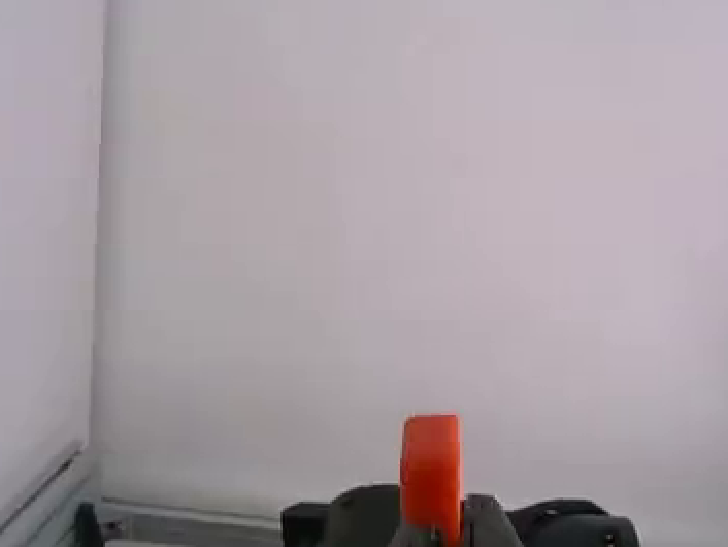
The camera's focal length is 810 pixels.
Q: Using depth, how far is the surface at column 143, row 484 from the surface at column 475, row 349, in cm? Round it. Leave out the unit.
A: 46
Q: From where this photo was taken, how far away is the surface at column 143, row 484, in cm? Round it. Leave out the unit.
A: 106
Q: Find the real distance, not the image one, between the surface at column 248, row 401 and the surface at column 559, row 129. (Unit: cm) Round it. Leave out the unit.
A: 50
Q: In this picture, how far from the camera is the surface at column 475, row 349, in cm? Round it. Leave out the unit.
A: 98
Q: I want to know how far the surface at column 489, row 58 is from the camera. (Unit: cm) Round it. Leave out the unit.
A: 91
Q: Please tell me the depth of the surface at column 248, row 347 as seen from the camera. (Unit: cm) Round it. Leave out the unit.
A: 101
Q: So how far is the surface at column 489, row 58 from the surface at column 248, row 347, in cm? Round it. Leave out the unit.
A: 45
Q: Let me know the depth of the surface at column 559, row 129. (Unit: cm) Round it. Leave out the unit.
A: 92
